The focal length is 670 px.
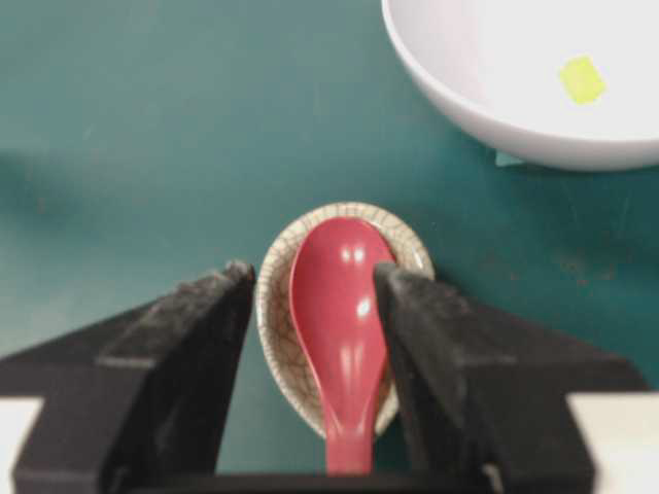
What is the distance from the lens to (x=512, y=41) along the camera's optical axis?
29.6 centimetres

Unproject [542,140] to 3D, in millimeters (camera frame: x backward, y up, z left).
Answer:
(-209, 36, -68)

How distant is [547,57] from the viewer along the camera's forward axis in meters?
0.294

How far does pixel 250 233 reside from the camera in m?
0.286

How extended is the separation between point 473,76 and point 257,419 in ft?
0.542

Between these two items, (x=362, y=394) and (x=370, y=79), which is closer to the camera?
(x=362, y=394)

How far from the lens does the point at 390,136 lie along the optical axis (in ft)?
0.995

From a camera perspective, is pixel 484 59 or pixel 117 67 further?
pixel 117 67

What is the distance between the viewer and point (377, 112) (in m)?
0.312

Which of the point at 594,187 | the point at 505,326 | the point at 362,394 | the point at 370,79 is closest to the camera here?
the point at 505,326

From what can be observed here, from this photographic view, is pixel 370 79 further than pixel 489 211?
Yes

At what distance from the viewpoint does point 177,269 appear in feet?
0.926

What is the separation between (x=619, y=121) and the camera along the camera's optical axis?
0.879ft

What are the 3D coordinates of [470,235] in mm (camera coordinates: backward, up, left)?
(-269, 9, -58)

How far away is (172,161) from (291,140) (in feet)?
0.189

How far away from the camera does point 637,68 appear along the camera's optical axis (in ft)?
0.921

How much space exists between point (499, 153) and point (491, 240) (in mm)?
42

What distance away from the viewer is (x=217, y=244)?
286 millimetres

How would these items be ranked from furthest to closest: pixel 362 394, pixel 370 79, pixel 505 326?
pixel 370 79 > pixel 362 394 > pixel 505 326

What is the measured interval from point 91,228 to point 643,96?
24.2 centimetres

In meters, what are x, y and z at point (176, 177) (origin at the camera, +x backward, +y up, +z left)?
(-0.310, 0.037, 0.069)

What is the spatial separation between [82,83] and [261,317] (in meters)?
0.198

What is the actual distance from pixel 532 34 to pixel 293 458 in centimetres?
20.9
